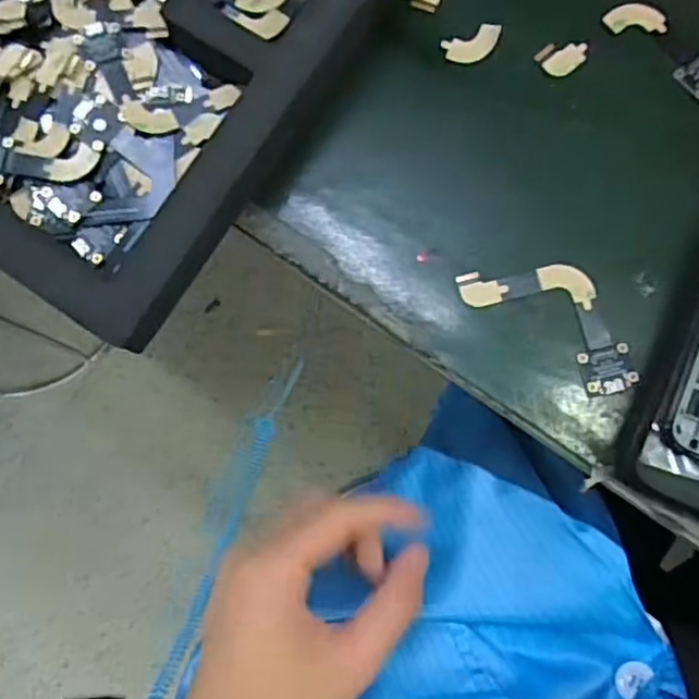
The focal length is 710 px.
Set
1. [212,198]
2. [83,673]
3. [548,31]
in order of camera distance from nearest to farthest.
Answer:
[212,198], [548,31], [83,673]

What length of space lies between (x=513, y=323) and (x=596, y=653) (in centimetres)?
19.4

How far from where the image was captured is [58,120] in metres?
0.302

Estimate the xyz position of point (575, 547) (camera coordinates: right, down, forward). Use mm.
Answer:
(111, 97, 351)

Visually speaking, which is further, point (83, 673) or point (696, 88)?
point (83, 673)

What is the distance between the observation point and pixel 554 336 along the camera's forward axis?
295 millimetres

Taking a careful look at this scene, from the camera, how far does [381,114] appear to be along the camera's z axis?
12.57 inches

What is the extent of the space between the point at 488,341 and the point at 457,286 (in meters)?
0.026

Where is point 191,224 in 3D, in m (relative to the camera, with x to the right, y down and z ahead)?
(-0.063, -0.049, 0.282)

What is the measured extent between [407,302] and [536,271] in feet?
0.181

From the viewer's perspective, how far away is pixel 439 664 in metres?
0.350

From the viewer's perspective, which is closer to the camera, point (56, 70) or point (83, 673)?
point (56, 70)

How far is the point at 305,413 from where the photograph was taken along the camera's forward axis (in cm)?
101.9

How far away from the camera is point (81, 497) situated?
3.336 feet

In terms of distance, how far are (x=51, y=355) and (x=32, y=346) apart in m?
0.032

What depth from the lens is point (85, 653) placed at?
0.980m

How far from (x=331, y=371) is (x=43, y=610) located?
0.518m

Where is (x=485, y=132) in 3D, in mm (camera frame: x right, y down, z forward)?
(60, -95, 314)

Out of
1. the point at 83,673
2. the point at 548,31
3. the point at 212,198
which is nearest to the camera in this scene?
the point at 212,198

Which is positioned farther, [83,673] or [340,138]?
[83,673]

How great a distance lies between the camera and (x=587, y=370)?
29.0 cm

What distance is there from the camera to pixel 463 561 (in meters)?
0.369

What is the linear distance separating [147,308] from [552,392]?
0.543ft
